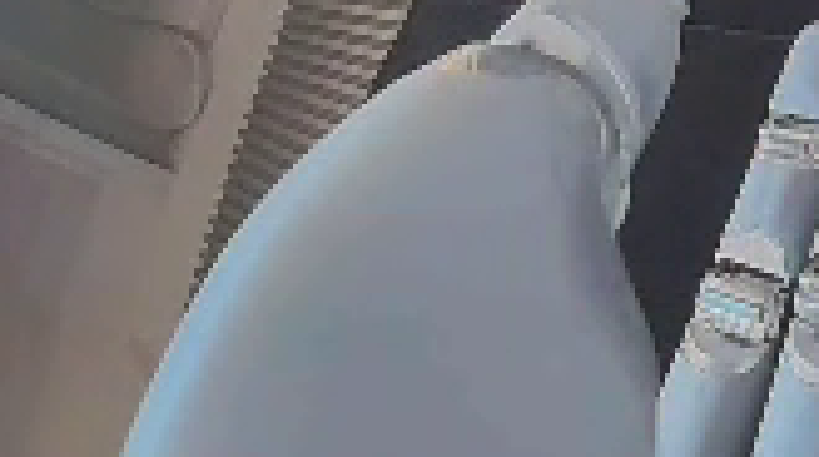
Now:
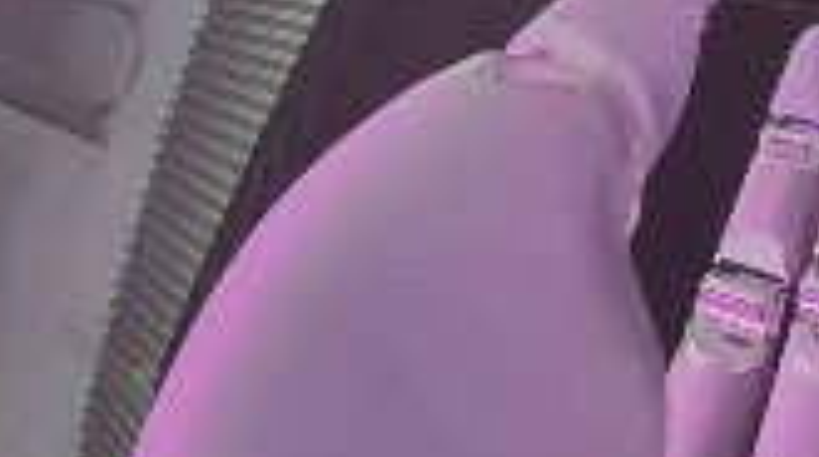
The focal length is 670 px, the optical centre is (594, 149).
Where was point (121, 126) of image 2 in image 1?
[190, 152]
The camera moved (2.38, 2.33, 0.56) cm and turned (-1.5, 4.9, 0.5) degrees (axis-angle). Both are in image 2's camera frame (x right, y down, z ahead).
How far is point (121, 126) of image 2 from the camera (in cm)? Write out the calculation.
Same point in image 1: (190, 152)
Lens distortion: too large to triangulate
Depth ≈ 151.3 cm
